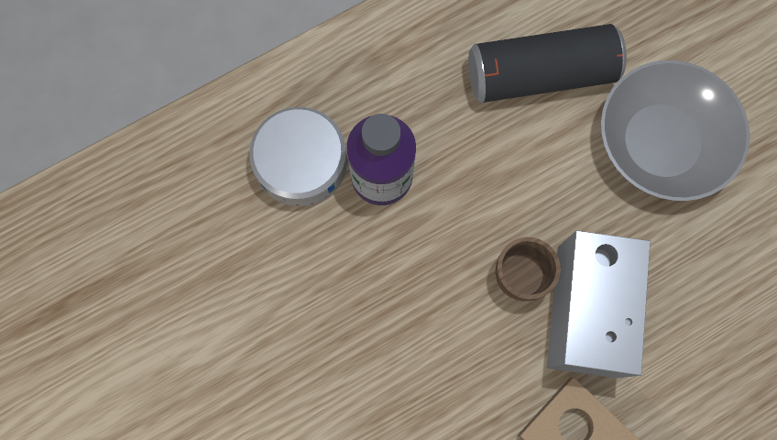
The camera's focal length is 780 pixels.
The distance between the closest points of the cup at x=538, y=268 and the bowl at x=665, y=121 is 0.093 m.
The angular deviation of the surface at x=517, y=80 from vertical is 43 deg.
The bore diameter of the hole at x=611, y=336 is 0.009 m.
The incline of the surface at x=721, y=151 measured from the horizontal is 46 deg.
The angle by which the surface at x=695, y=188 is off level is 53 deg.
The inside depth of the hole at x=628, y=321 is 0.004 m.
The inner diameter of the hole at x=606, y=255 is 0.018 m.
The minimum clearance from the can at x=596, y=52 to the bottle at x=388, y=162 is 0.081 m.
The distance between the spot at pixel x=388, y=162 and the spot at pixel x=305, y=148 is 0.100 m.
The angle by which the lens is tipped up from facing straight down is 13 deg.
